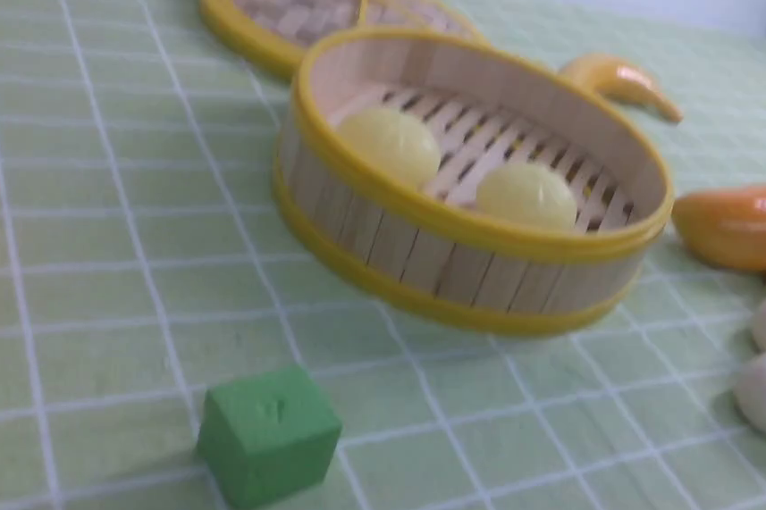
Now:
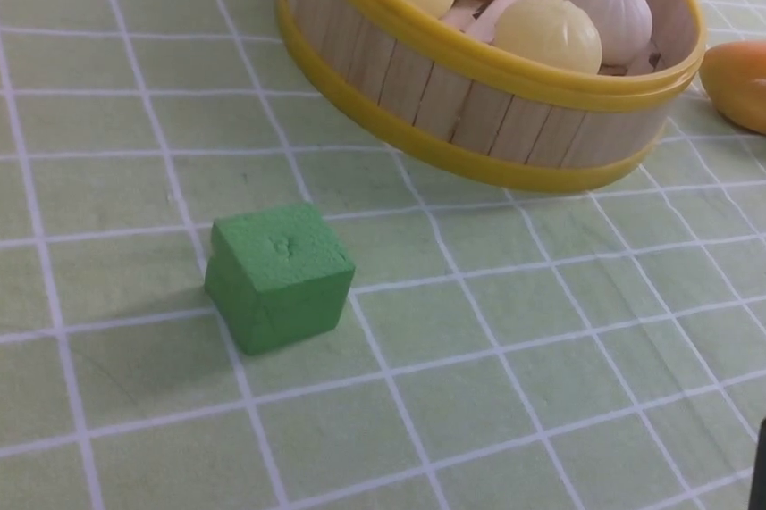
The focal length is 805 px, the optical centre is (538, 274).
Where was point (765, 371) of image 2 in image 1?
[748, 501]
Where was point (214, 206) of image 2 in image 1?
[207, 368]
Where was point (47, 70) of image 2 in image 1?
[55, 248]
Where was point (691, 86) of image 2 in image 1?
[663, 231]
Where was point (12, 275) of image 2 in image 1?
[13, 445]
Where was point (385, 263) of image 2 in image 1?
[372, 413]
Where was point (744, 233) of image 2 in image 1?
[721, 366]
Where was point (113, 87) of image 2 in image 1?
[116, 260]
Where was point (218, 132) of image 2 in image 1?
[213, 297]
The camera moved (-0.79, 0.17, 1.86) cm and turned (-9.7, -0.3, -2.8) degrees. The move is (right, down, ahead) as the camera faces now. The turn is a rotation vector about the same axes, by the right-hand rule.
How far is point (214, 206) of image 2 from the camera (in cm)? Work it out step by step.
Match in image 1: (207, 368)
Lens distortion: small
Without the rotation = (207, 368) rotated by (9.7, 0.3, 2.8) degrees = (212, 215)
Disparity in y = 215 - 206 = 9 px, too small to triangulate
Estimated depth: about 32.6 cm
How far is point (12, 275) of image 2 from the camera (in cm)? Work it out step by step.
Match in image 1: (13, 445)
Lens distortion: small
Without the rotation = (13, 445) rotated by (9.7, 0.3, 2.8) degrees = (24, 281)
Disparity in x = 24 - 12 = 12 px
Pixels from centre = 24 - 538 = -514 px
Depth = (focal length * move right - pixels from centre * move ahead) / disparity = (805 * (-0.79) - (-514) * 1.86) / 12 = (-635.95 - (-956.04)) / 12 = 320.09 / 12 = 26.7 cm
